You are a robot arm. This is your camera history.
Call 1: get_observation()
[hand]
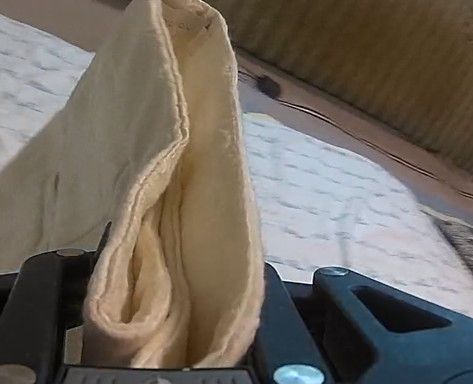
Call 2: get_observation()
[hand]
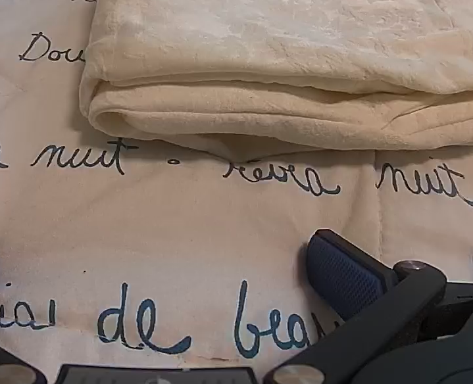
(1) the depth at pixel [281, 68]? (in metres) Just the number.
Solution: 0.16
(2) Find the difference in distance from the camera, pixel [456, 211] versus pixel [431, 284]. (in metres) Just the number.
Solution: 0.08
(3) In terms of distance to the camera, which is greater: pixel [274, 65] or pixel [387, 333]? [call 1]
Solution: pixel [274, 65]
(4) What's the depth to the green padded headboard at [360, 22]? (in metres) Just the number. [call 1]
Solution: 1.70
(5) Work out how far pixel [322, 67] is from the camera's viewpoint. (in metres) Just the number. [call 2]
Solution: 0.16
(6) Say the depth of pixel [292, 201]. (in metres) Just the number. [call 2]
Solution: 0.16
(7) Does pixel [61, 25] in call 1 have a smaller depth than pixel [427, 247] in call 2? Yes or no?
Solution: No.
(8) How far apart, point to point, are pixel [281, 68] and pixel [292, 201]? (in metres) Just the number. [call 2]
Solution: 0.04
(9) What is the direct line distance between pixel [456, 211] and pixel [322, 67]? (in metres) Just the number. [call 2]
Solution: 0.07
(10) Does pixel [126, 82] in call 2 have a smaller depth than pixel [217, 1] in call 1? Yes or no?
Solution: Yes.
